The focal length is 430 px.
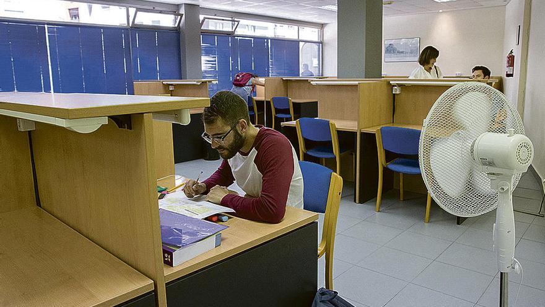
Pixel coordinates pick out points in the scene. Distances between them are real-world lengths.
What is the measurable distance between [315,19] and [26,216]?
10565mm

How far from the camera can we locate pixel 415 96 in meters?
4.05

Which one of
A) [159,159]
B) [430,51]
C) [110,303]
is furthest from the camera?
[430,51]

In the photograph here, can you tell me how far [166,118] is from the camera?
1018mm

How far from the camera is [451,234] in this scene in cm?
303

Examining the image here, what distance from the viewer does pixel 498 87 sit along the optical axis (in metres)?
8.06

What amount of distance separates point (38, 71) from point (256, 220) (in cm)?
678

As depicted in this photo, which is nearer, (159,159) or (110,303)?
(110,303)

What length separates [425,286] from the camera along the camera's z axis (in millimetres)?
2305

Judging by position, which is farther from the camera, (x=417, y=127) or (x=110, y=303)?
(x=417, y=127)

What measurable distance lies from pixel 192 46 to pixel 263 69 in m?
2.33

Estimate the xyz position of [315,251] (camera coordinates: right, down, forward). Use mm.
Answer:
(144, 328, 1430)

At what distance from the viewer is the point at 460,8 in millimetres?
9531

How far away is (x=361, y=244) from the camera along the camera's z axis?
2.89m

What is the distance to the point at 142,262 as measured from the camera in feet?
3.34

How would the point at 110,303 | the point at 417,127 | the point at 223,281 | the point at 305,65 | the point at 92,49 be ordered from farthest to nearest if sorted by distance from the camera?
the point at 305,65 → the point at 92,49 → the point at 417,127 → the point at 223,281 → the point at 110,303

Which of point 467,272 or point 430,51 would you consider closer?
point 467,272

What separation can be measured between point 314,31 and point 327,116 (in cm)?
810

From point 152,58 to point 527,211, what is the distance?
6968mm

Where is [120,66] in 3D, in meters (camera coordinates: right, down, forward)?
(-2.82, -1.62, 7.89)

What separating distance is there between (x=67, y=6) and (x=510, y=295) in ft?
24.6

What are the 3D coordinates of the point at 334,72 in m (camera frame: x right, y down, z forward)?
(1.75, -2.30, 12.10)

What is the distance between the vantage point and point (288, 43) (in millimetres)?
11172
